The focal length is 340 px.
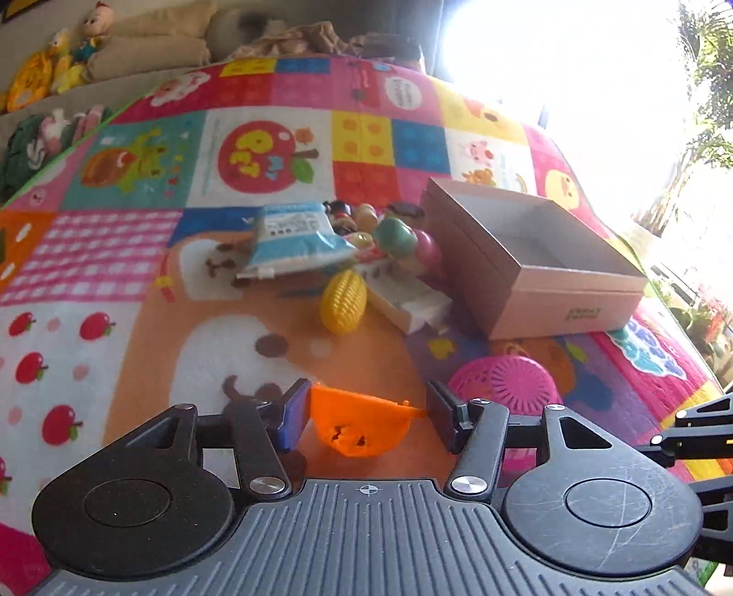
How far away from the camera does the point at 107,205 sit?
344 mm

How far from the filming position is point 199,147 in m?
0.419

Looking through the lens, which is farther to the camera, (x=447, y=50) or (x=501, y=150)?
(x=447, y=50)

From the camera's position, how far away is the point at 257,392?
0.193 metres

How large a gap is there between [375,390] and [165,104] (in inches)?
22.13

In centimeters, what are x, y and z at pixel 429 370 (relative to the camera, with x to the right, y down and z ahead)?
(4.2, 4.6, 22.8)

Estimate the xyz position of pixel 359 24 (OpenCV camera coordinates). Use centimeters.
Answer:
(-3.0, -99.6, 93.0)

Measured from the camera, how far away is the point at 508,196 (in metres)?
0.406

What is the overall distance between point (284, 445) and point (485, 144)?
24.78 inches

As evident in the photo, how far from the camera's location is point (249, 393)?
191 mm

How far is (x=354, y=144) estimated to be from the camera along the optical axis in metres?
0.491

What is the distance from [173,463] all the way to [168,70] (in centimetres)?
125.0

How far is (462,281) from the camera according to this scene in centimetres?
30.0

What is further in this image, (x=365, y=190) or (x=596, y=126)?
(x=596, y=126)

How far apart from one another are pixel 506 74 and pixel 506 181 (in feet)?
9.353

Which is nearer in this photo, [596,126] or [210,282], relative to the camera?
[210,282]

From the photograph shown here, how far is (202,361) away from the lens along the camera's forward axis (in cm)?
20.3

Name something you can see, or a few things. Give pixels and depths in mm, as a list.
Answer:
- orange toy (358, 427): 137 mm
